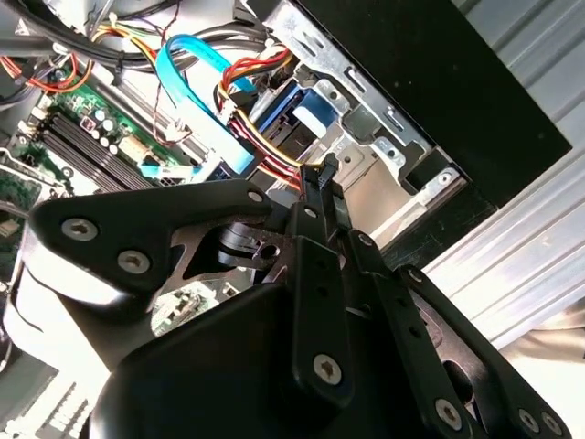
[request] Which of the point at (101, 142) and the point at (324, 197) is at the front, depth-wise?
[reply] point at (324, 197)
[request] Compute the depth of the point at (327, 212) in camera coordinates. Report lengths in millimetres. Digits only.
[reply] 138
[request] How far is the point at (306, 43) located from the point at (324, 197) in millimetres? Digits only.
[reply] 60
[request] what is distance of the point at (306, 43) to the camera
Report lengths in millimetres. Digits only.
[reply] 140
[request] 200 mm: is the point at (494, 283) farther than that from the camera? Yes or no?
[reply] yes
